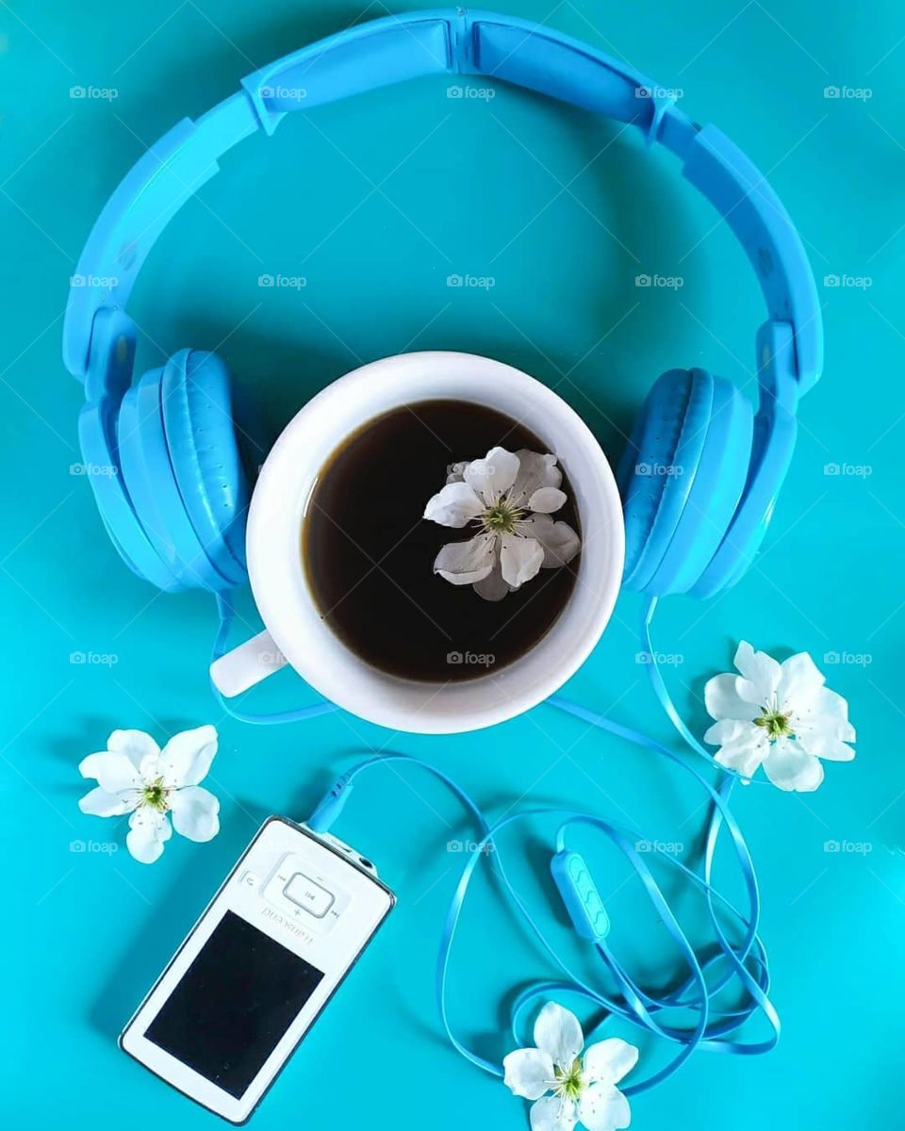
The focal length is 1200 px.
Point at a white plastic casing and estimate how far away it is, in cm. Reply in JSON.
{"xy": [288, 914], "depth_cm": 32.2}
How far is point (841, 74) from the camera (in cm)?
32.2
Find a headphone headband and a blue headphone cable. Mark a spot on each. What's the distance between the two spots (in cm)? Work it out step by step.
Headphone headband: at (453, 55), depth: about 30.4 cm
Blue headphone cable: at (583, 893), depth: about 32.5 cm
Difference across the image: about 22.1 cm
Depth difference = 32.5 - 30.4 = 2.1 cm
Distance = sqrt(difference across the image^2 + depth difference^2) = sqrt(22.1^2 + 2.1^2) = 22.2 cm
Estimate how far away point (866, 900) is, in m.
0.335
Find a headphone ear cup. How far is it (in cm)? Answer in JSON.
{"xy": [205, 458], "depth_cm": 28.2}
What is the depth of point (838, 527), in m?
0.329
